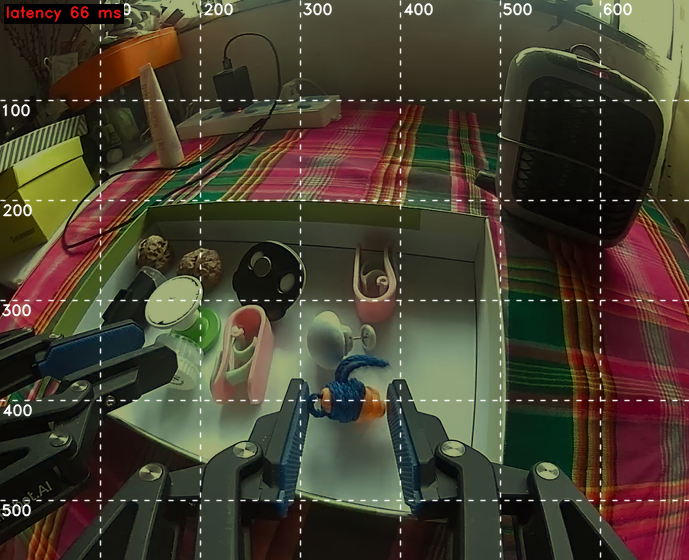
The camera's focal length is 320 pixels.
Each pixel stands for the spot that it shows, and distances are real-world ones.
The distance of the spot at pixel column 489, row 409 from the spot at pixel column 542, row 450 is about 4.2 centimeters.
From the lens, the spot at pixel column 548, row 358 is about 13.7 centimeters away.
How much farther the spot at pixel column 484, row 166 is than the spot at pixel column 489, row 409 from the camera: 17.0 centimeters.
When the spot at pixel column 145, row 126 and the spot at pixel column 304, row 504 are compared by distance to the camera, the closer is the spot at pixel column 304, row 504.
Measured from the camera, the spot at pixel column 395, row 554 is 8.7 centimeters away.
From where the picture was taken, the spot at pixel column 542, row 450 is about 10.7 centimeters away.
